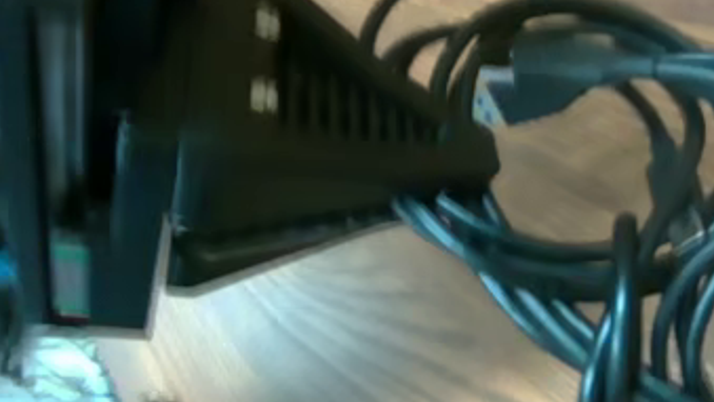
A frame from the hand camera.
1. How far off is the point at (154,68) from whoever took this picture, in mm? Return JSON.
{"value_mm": 120}
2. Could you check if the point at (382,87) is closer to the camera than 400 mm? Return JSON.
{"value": true}
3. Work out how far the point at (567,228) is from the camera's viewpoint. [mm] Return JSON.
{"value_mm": 295}
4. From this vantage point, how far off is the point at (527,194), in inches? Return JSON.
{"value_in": 12.4}
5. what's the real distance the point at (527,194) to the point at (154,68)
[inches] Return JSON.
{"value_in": 8.9}
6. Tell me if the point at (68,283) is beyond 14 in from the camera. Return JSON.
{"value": false}
